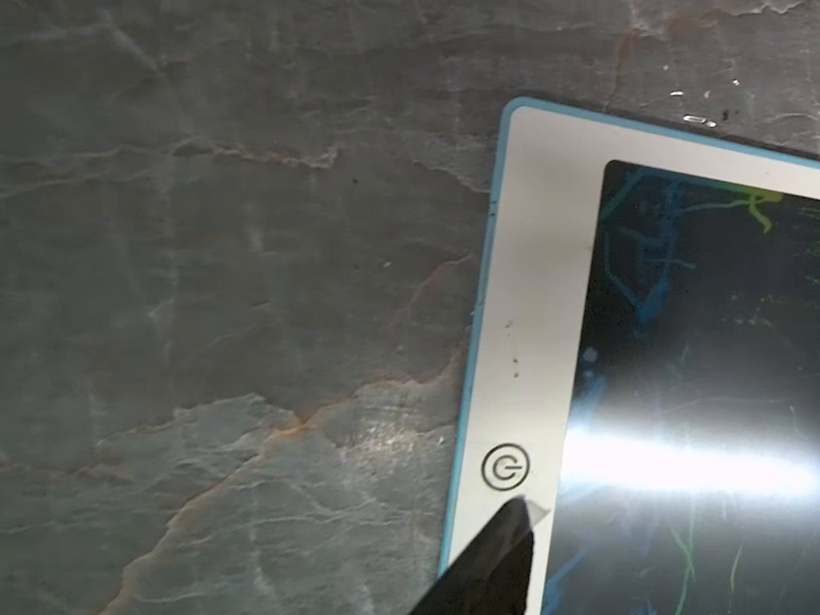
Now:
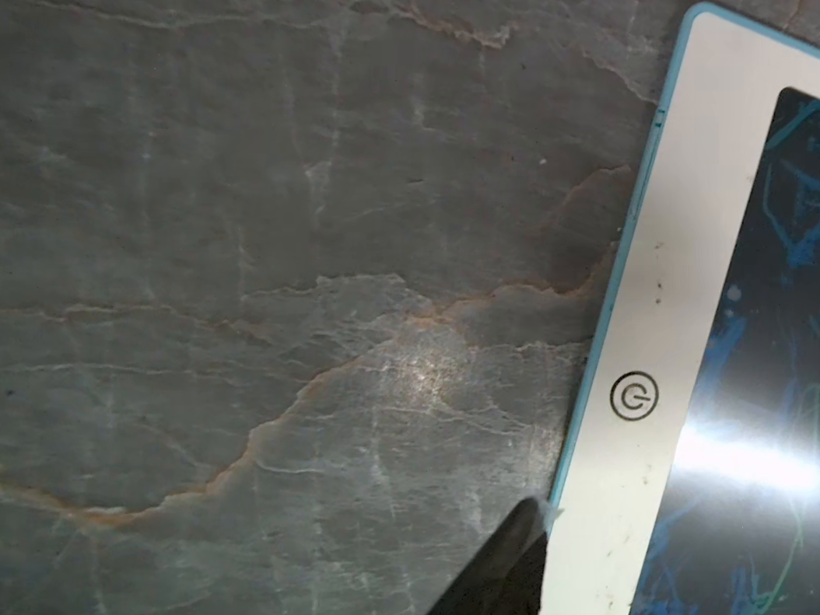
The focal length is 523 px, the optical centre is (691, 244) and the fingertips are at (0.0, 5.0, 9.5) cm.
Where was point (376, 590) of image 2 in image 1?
out of view
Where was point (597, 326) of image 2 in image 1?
[461, 407]
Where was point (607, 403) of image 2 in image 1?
[480, 479]
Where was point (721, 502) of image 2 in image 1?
[608, 549]
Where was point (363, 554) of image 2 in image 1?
out of view
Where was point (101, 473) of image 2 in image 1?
out of view
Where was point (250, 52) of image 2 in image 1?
[76, 211]
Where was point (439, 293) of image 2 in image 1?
[300, 403]
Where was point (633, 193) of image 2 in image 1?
[479, 280]
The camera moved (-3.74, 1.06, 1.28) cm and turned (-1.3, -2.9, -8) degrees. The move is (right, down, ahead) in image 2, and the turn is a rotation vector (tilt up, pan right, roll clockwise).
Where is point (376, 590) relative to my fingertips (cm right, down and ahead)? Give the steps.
Match in image 1: out of view, so can't triangulate
Depth ≈ 13.5 cm
Right of the camera ≈ -8.1 cm
Down from the camera ≈ 8.4 cm
From the fingertips = (right, down, depth) - fingertips = (-8.1, 8.4, 13.5) - (0.0, 5.0, 9.5) = (-8.1, 3.4, 4.0) cm
Between the fingers? no
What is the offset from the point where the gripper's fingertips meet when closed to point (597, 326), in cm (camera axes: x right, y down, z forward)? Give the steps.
Match in image 1: (461, 407)
Lens distortion: small
With the camera's turn undone = (461, 407) rotated by (1.3, 2.9, 8) degrees = (474, 360)
Disparity in x = 474 - 597 = -123 px
Pixels from centre = 474 - 691 = -217 px
Depth = (focal length * move right - pixels from centre * move ahead) / disparity = (523 * (-3.74) - (-217) * 1.28) / (-123) = (-1956.02 - (-277.76)) / (-123) = -1678.26 / (-123) = 13.6 cm
Right of the camera ≈ -2.4 cm
Down from the camera ≈ 2.0 cm
From the fingertips = (right, down, depth) - fingertips = (-2.4, 2.0, 13.6) - (0.0, 5.0, 9.5) = (-2.4, -3.0, 4.1) cm
Between the fingers? no
